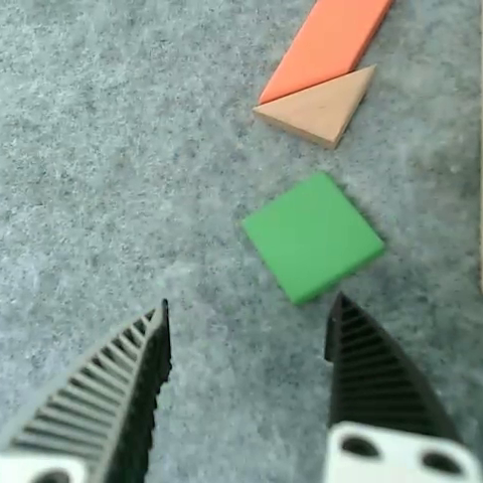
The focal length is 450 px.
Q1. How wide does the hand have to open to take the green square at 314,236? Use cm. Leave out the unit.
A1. 3.5

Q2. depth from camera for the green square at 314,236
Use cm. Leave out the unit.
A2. 14.9

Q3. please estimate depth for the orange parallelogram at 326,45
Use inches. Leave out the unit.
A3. 6.4

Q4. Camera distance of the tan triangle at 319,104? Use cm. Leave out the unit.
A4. 16.1

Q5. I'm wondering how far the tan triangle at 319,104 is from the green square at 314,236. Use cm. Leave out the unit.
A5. 4.9

